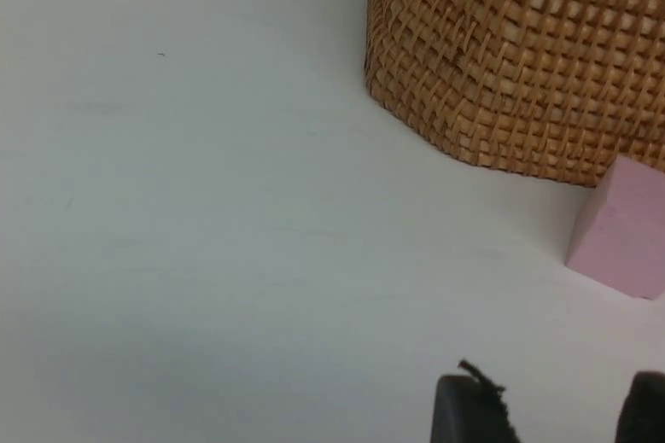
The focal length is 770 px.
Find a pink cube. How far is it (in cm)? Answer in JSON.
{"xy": [635, 227], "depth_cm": 27.5}
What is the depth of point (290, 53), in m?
0.370
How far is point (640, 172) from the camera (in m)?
0.290
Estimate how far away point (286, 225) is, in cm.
28.8
